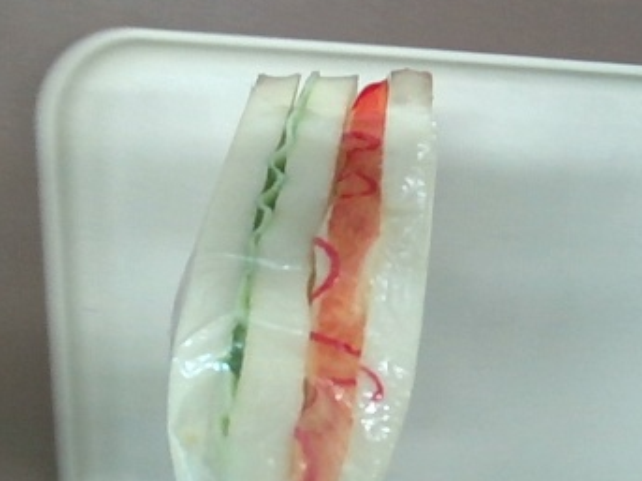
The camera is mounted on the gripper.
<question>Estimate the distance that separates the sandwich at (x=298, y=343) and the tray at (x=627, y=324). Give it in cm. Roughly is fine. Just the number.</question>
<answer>21</answer>
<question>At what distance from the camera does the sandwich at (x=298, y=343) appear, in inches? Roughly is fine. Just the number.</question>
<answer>5</answer>
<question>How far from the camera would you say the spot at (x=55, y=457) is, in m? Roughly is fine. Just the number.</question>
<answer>0.30</answer>
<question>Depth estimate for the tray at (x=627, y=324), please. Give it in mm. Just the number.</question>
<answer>290</answer>
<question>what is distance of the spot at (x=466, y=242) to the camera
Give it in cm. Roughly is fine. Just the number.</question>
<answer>28</answer>
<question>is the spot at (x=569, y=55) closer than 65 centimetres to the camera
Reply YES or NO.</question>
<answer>YES</answer>
